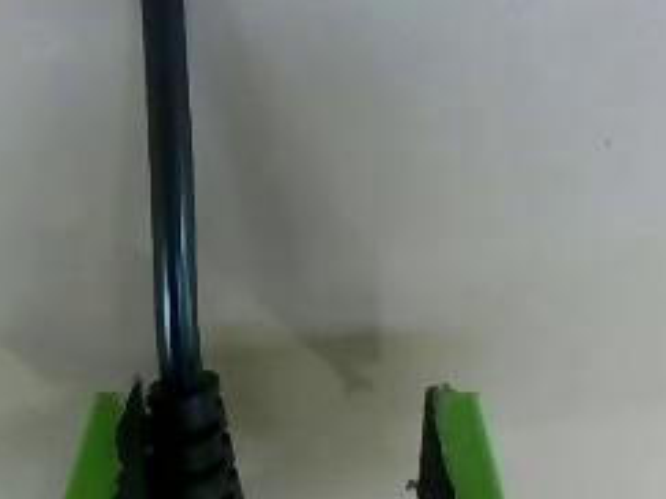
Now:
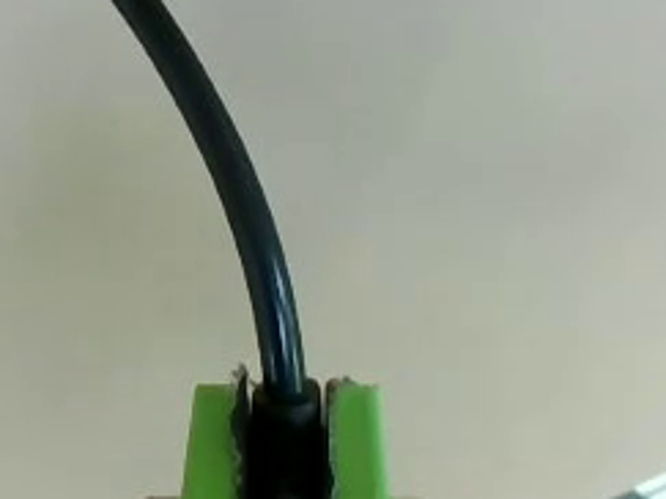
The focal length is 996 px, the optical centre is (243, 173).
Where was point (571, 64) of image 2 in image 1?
out of view
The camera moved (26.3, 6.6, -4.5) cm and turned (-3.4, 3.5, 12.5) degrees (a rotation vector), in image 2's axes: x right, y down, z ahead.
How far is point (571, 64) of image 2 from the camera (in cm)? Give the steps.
Same point in image 1: out of view, so can't triangulate
Estimated depth: about 27.4 cm
